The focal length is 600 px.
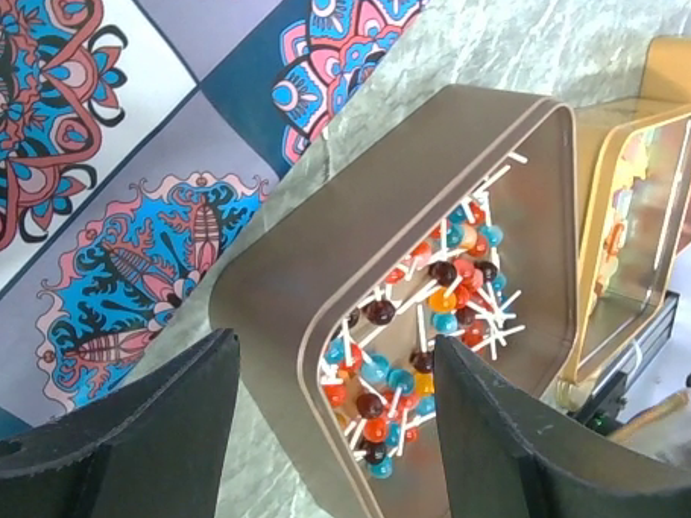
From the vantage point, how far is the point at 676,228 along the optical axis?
503 mm

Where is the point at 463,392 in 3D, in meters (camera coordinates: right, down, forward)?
(0.022, 0.024, 0.107)

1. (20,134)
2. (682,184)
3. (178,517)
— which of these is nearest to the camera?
(178,517)

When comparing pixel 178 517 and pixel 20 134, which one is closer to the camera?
pixel 178 517

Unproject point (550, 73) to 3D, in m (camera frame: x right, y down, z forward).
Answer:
(0.130, -0.117, 0.374)

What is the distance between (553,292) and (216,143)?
9.53 inches

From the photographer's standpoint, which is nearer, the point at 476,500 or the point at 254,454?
the point at 476,500

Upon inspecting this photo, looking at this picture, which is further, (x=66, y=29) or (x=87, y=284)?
(x=87, y=284)

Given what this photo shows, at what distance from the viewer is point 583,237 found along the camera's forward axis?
14.55 inches

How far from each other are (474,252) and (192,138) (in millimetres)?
193

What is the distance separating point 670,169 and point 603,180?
0.19 meters

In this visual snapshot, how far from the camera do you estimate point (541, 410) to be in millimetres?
93

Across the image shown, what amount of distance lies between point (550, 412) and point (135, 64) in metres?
0.15

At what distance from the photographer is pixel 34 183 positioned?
17.1 centimetres

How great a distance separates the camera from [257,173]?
218 mm

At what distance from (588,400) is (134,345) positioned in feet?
1.88

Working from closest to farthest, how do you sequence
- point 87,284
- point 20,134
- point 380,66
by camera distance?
point 20,134, point 87,284, point 380,66

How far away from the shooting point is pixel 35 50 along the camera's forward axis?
162 mm

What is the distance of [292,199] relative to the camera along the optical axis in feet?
0.81

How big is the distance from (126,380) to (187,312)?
32 mm

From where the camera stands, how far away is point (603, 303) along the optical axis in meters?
0.53

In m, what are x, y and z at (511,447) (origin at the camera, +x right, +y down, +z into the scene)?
(0.022, 0.025, 0.078)

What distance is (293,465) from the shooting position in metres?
0.30
